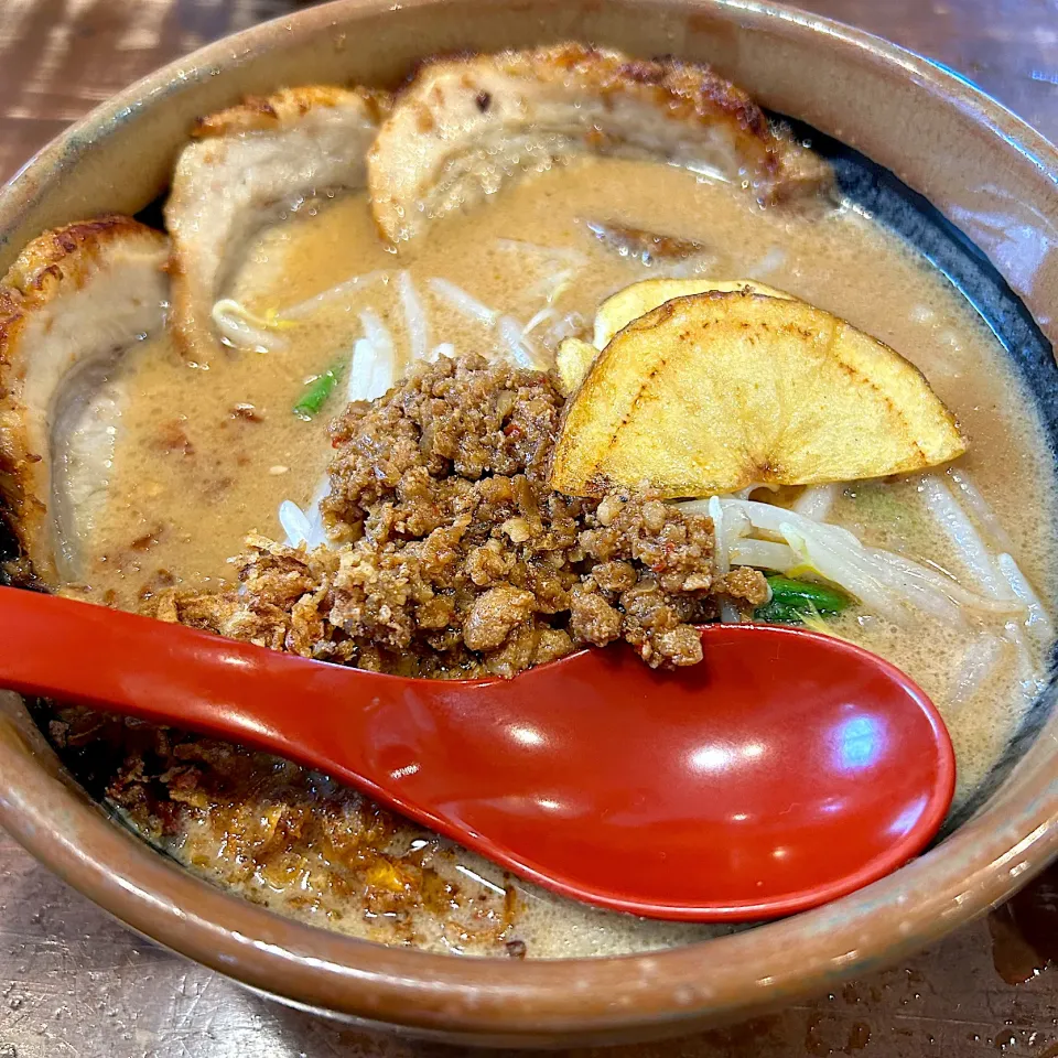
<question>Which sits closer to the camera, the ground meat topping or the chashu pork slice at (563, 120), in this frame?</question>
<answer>The ground meat topping.</answer>
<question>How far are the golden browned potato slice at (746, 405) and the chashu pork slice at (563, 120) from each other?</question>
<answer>About 0.097 metres.</answer>
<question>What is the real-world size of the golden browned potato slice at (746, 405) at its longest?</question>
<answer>About 0.067 metres.</answer>
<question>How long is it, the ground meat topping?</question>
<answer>About 0.101 metres.</answer>
